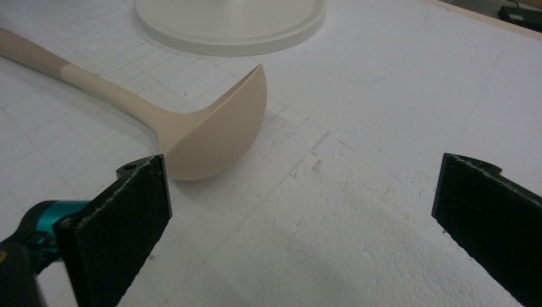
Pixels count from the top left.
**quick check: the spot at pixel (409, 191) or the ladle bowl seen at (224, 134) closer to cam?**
the ladle bowl seen at (224, 134)

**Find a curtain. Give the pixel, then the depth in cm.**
This photo doesn't show any curtain.

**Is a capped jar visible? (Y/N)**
N

